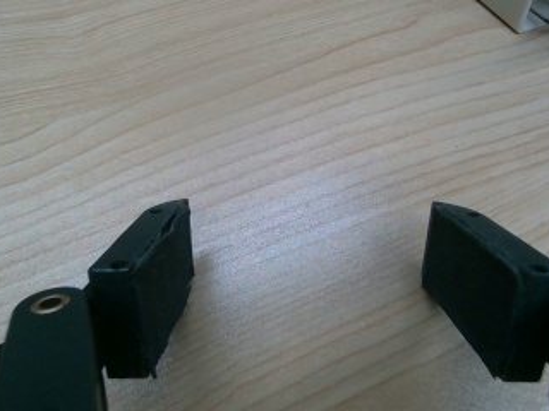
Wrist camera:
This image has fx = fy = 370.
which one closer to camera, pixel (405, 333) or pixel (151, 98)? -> pixel (405, 333)
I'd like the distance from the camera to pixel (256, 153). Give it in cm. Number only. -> 12.8
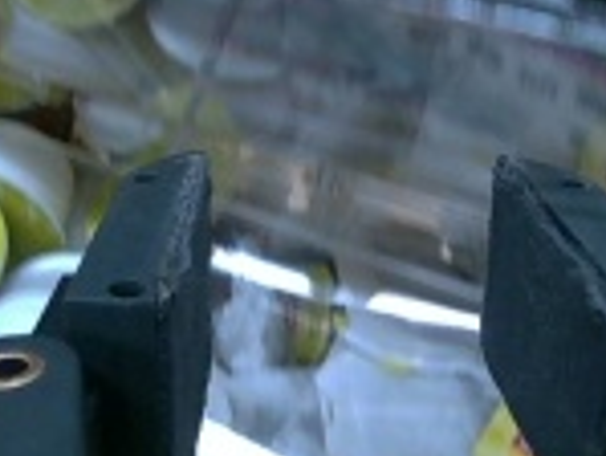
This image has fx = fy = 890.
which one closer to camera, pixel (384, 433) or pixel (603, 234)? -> pixel (603, 234)
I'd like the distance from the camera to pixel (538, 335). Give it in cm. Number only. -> 9.0
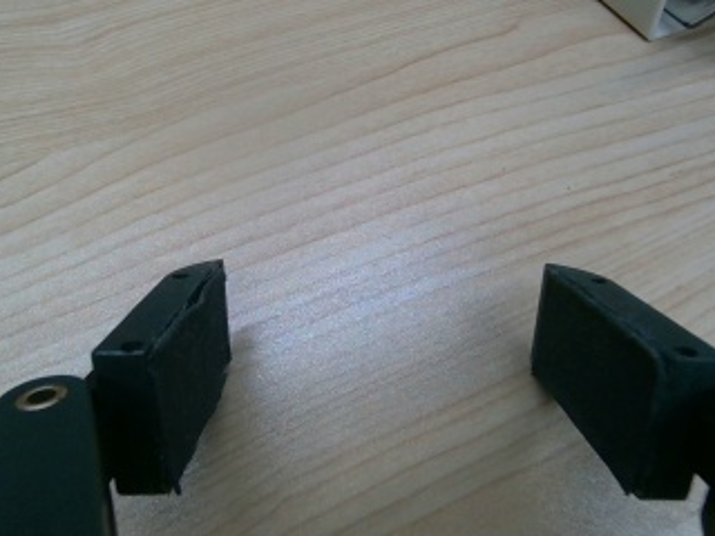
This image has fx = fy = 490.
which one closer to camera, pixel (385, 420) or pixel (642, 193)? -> pixel (385, 420)
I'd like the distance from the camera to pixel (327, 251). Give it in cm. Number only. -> 12.0
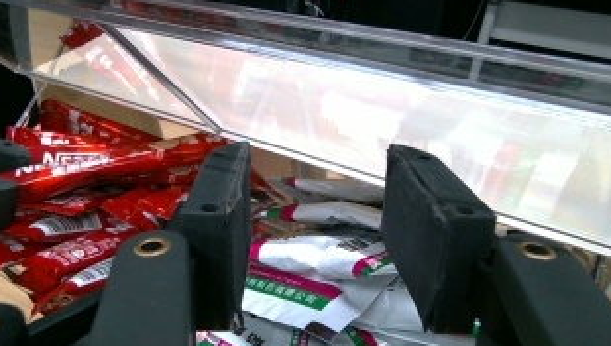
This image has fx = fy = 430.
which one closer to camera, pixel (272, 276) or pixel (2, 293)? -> pixel (272, 276)
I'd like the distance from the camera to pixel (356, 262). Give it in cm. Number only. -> 14.9
